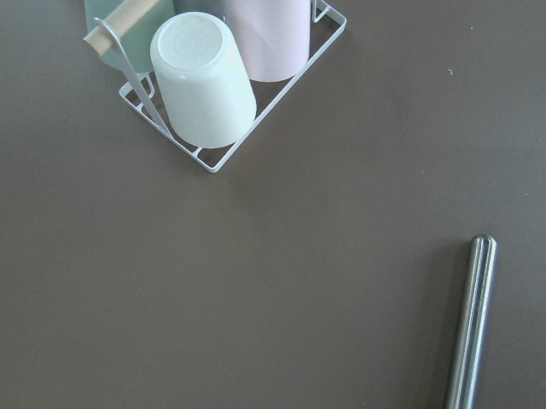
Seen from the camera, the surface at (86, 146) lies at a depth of 42.0 centimetres.
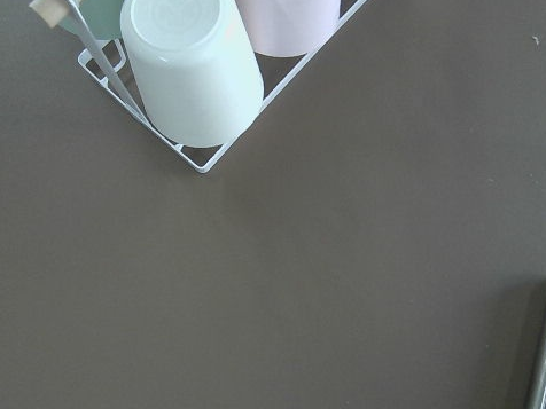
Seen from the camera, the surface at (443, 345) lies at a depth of 39.3 centimetres.
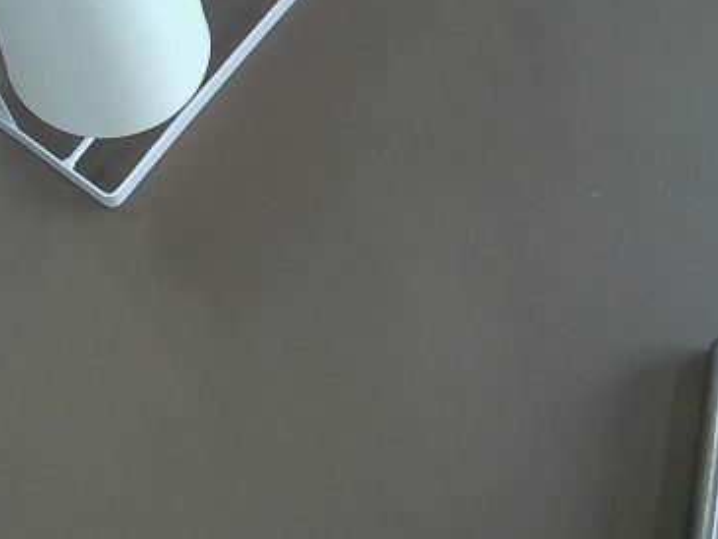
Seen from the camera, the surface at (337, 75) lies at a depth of 44.0 centimetres.
